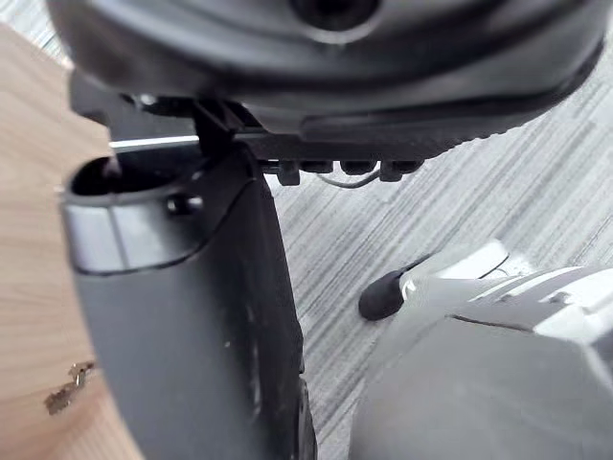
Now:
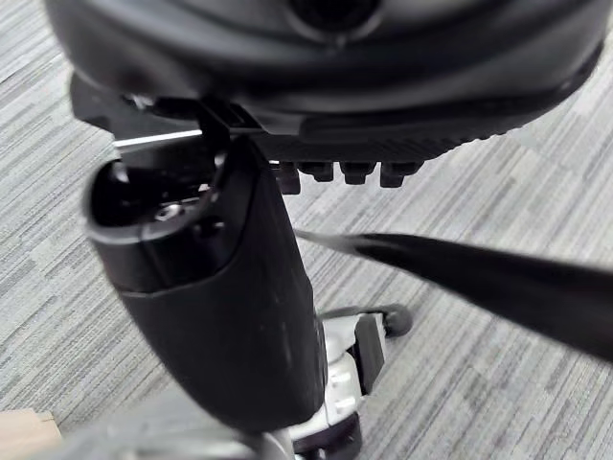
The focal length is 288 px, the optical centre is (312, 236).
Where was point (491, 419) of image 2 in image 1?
hidden
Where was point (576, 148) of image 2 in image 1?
out of view
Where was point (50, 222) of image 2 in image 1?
hidden
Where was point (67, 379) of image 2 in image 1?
hidden
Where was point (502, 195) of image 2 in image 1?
[577, 140]
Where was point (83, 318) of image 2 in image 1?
hidden
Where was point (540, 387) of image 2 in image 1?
hidden
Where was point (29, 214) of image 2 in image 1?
hidden
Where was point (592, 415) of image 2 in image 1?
out of view
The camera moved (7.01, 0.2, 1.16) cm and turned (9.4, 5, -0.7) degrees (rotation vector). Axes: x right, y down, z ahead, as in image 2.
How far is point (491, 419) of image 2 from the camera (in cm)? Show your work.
Same point in image 1: hidden, so can't triangulate
Depth ≈ 50.7 cm
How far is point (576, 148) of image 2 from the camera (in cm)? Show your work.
Same point in image 1: out of view, so can't triangulate
Depth ≈ 65.3 cm
